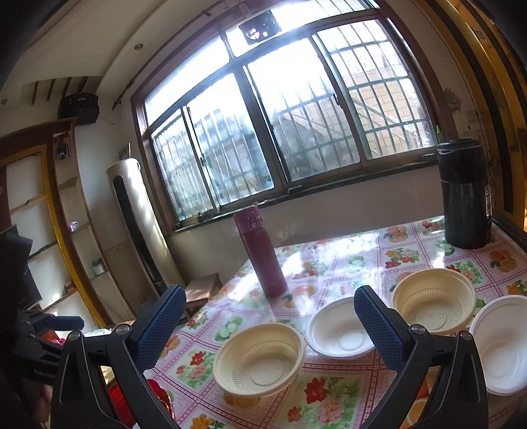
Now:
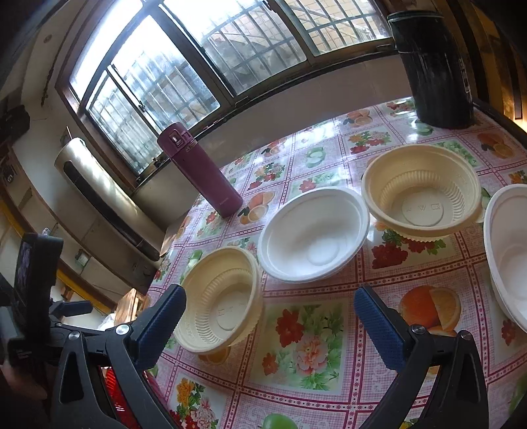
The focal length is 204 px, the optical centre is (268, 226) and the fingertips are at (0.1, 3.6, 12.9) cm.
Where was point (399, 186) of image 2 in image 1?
[417, 300]
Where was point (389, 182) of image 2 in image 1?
[410, 296]
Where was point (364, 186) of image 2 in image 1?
[393, 299]
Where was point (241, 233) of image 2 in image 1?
[283, 314]
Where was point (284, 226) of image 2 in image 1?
[326, 318]
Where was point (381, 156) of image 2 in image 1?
[409, 276]
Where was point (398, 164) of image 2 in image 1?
[420, 283]
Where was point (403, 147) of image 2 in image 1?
[426, 269]
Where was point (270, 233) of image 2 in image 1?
[316, 321]
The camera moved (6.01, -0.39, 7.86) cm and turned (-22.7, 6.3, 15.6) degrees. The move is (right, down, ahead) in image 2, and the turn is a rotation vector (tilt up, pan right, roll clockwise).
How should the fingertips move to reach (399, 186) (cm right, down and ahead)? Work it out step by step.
In image 1: (417, 300)
Lens distortion: too large to triangulate
Depth by eye ≈ 22.4 cm
Right of the camera ≈ 17.2 cm
Down from the camera ≈ -5.3 cm
From the fingertips = (right, down, depth) - fingertips = (17.2, -5.3, 22.4) - (0.1, 3.6, 12.9) = (17.1, -8.9, 9.5) cm
Is that point where the fingertips would close? no
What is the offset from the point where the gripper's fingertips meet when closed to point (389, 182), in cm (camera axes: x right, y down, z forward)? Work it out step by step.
In image 1: (410, 296)
Lens distortion: too large to triangulate
Depth by eye ≈ 22.4 cm
Right of the camera ≈ 15.5 cm
Down from the camera ≈ -5.7 cm
From the fingertips = (right, down, depth) - fingertips = (15.5, -5.7, 22.4) - (0.1, 3.6, 12.9) = (15.4, -9.3, 9.5) cm
Is that point where the fingertips would close? no
